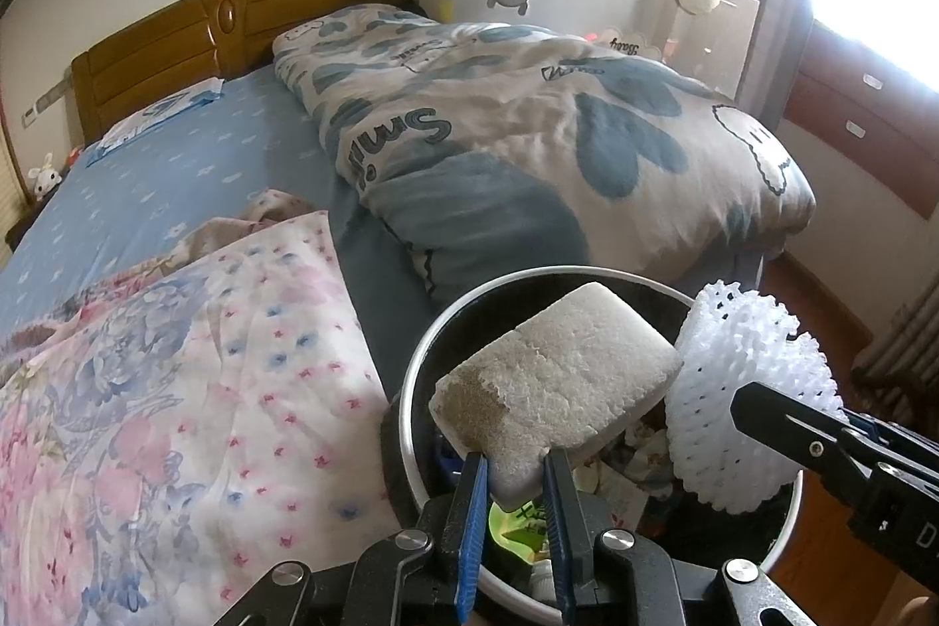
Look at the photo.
Which lies at the greater depth: the flowered quilt at 190,440 or the grubby white sponge at 584,368?
A. the grubby white sponge B. the flowered quilt
B
I need the actual distance from the flowered quilt at 190,440 to the grubby white sponge at 584,368, not the on-screen one.
A. 0.605 metres B. 0.214 metres C. 0.360 metres
B
Is the breadth of the grubby white sponge at 584,368 smaller than 0.02 metres?
A. No B. Yes
A
